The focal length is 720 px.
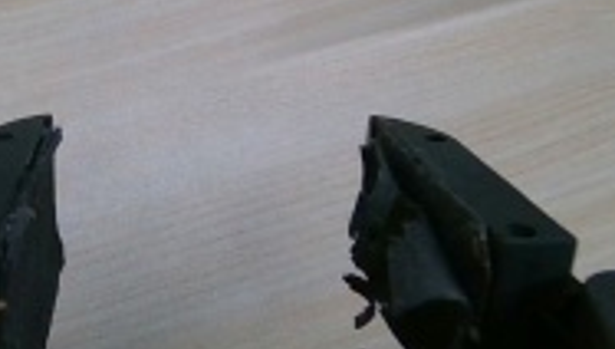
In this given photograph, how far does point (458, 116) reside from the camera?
0.192 m

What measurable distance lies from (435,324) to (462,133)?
0.364 ft

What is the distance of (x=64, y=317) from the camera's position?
136mm

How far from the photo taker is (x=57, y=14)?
0.167 m

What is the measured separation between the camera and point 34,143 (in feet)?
0.288

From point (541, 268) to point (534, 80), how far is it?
13.8 cm

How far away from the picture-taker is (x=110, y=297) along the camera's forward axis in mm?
141

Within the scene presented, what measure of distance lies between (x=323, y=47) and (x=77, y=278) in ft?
0.290

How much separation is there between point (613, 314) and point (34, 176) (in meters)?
0.063

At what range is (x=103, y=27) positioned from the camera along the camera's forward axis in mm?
170

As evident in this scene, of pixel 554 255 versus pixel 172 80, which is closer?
pixel 554 255

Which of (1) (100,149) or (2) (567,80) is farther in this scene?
(2) (567,80)

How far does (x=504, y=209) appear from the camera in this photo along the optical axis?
83 millimetres

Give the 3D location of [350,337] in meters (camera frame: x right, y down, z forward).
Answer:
(0.008, 0.033, 0.154)

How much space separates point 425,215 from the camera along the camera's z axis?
0.091 m

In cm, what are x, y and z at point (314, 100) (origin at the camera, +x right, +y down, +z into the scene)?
(0.1, -1.8, 18.0)

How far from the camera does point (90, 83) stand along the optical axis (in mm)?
161

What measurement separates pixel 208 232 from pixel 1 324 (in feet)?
0.281

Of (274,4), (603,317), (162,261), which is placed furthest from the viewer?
(274,4)

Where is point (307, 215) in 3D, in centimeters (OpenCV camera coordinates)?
(-0.1, 0.9, 16.4)

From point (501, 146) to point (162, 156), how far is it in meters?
0.086

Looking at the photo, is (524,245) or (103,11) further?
(103,11)

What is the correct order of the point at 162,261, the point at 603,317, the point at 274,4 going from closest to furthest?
the point at 603,317 < the point at 162,261 < the point at 274,4
